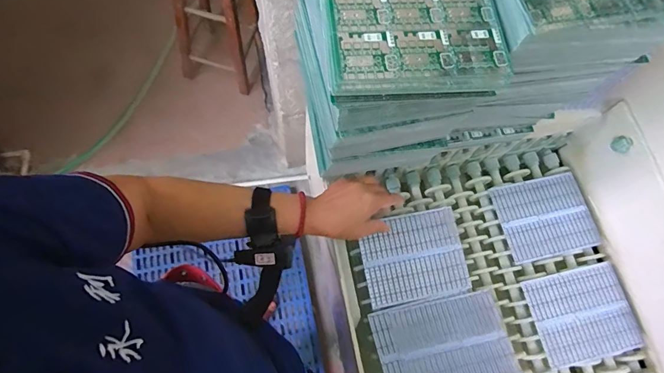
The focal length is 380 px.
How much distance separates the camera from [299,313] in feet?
4.388

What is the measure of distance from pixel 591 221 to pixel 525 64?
375 millimetres

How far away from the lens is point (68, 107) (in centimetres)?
186.9

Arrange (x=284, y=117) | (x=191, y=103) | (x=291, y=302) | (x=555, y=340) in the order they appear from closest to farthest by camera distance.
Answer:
(x=555, y=340) → (x=284, y=117) → (x=291, y=302) → (x=191, y=103)

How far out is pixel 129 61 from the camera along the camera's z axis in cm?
193.1

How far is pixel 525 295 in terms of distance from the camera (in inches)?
21.28

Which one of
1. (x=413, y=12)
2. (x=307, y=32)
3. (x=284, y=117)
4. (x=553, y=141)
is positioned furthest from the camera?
(x=284, y=117)

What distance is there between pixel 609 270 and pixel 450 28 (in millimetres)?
475

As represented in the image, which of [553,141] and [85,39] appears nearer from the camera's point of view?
[553,141]

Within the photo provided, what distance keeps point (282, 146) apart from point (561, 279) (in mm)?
1116

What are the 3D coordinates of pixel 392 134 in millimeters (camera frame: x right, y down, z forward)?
(64, -54, 399)

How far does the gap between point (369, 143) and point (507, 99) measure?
153 millimetres

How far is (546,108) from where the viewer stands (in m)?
0.444

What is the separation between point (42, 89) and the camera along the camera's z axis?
1.797m

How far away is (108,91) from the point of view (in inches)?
76.01

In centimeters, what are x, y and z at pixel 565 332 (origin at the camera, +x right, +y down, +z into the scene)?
(32.7, 20.4, 52.6)

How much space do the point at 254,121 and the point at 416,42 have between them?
1322 millimetres

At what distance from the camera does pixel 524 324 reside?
0.555 metres

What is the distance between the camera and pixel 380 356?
0.494 metres

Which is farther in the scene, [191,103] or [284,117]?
[191,103]

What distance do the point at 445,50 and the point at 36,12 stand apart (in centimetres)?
204.6

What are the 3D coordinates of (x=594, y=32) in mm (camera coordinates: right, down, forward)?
(212, -125, 303)

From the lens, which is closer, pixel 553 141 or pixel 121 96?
pixel 553 141
